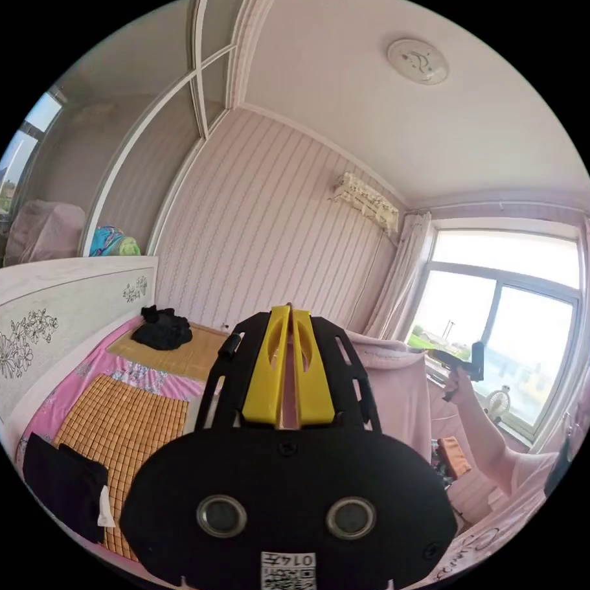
Depth of point <377, 221> from the viewer? (Unit: m) Tell me briefly.
Answer:
About 2.0 m from the camera.
What's the 3D distance point <374, 302> to point <254, 202>? (Unit: m) Tell me briefly.
Answer:
Roughly 1.9 m in a straight line.
Point <267, 157> is how far from the camera? (Unit: m) Tell me briefly.
Answer:
The depth is 1.5 m.
What distance is point <447, 212> from the camera at? (Unit: m) Tell me briefly.
Answer:
It's 1.8 m away.
Which sits further from the lens, point <431, 212> or point <320, 403>? Tell me briefly.
Answer:
Point <431, 212> is further away.
Is point <254, 202> or is point <374, 302> the farther one from the camera? Tell me briefly.
Answer:
That's point <374, 302>.
what's the real distance point <447, 212> to point <267, 157>
(Unit: m) Tell me briefly.
Answer:
About 2.3 m.
